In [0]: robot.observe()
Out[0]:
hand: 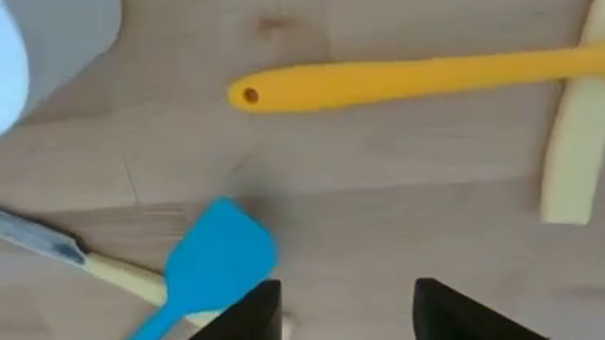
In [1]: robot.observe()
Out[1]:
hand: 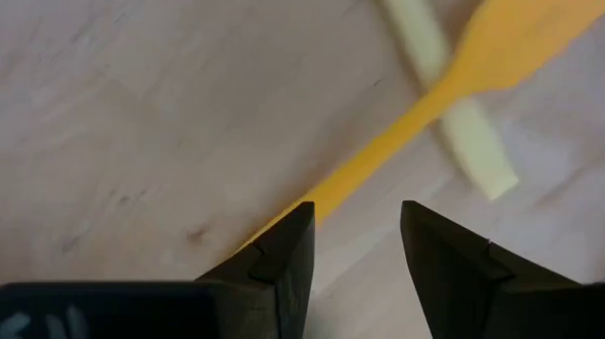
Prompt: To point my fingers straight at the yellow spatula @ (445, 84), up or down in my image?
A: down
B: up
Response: B

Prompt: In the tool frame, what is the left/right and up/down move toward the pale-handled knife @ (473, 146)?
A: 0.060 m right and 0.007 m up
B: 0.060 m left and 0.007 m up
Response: A

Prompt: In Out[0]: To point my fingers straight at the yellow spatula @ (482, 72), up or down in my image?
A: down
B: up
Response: B

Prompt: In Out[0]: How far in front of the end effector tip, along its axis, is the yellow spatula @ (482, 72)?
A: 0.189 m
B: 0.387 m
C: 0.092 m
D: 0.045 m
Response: C

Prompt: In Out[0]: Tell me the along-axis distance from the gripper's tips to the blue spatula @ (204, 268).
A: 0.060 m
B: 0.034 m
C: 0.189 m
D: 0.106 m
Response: D

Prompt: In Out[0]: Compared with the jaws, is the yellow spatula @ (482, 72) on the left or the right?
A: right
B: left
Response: A

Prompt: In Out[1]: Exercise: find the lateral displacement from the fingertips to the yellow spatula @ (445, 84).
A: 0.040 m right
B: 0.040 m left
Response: A

